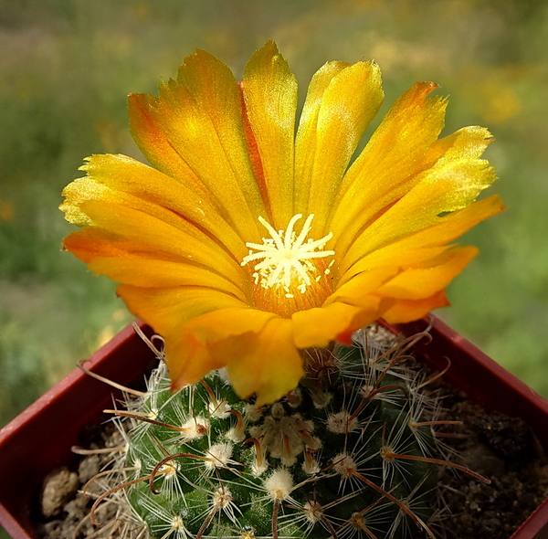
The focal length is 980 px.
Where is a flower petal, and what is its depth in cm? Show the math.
Position in the image: (202, 138)
Edge pixels: (173, 81), (253, 237)
Size in pixels = sqrt((253 - 173)^2 + (237 - 81)^2) = 175 px
True size ≈ 1.9 cm
Distance = focal length * true size / size in pixels = 980 * 1.9 / 175 = 10.6 cm
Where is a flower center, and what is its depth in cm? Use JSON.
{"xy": [288, 257], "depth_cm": 10.3}
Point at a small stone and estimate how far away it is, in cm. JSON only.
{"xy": [57, 491], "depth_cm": 13.2}
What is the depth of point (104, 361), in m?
0.135
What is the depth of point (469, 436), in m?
0.133
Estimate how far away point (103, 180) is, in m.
0.099
